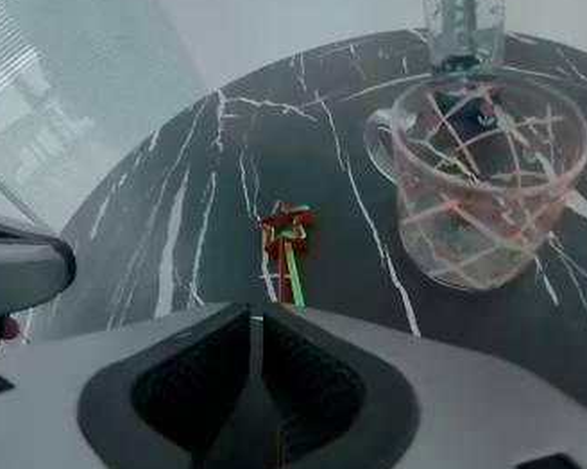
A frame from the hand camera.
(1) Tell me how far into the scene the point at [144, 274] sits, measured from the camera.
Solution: 23.3 cm
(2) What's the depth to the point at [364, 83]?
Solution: 30.9 cm
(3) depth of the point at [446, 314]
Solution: 14.6 cm
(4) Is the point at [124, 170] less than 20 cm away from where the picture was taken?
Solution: no
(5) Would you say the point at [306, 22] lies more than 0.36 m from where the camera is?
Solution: yes
